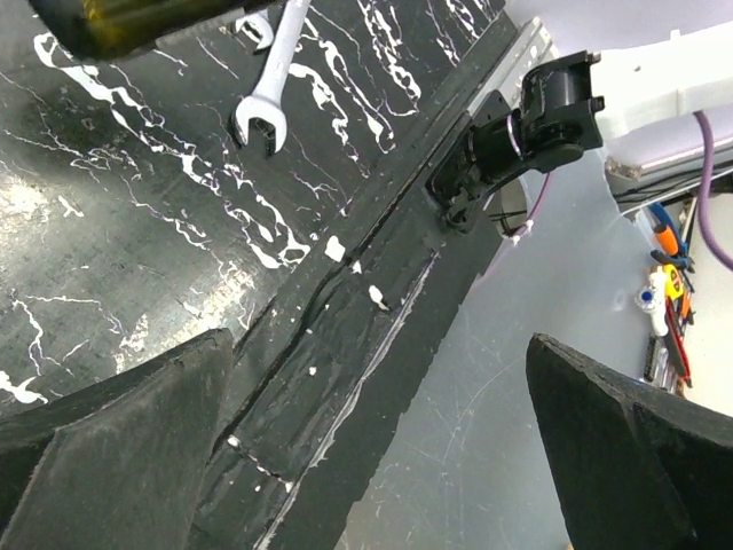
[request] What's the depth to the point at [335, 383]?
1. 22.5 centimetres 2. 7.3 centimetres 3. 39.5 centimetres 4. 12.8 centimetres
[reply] 3
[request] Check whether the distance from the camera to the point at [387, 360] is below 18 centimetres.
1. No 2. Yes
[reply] 1
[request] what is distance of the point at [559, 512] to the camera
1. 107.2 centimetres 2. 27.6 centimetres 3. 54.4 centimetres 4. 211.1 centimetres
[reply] 3
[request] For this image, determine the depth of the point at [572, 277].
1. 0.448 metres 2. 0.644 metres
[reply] 2
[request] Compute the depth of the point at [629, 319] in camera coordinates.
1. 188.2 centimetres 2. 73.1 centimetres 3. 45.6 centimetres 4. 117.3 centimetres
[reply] 2
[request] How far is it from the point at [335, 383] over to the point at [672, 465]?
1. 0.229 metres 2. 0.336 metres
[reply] 2
